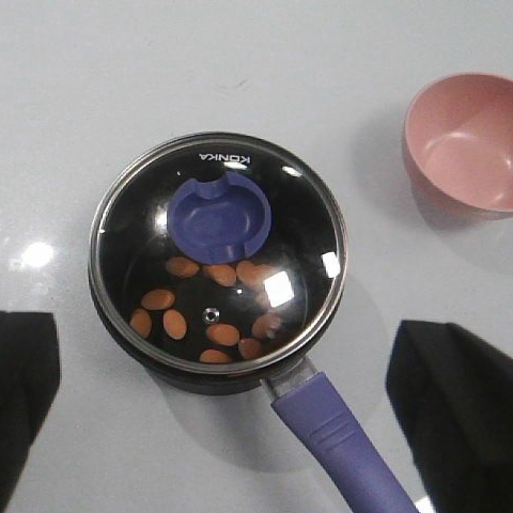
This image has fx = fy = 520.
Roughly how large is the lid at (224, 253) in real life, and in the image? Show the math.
Physical span ≈ 16.3 cm
Edges: (91, 253), (345, 253)
Apparent span = 345 - 91 = 254 px
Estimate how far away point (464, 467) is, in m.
0.076
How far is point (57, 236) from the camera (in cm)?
44.0
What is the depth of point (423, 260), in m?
0.432
